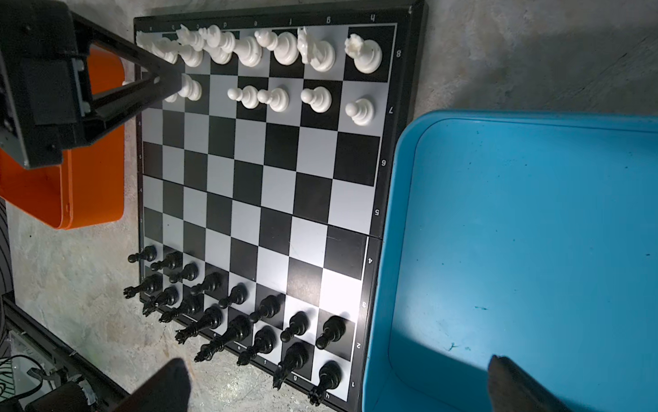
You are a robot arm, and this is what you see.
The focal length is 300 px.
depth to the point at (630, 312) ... 16.1 centimetres
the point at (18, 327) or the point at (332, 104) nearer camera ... The point at (332, 104)
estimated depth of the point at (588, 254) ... 16.6 centimetres
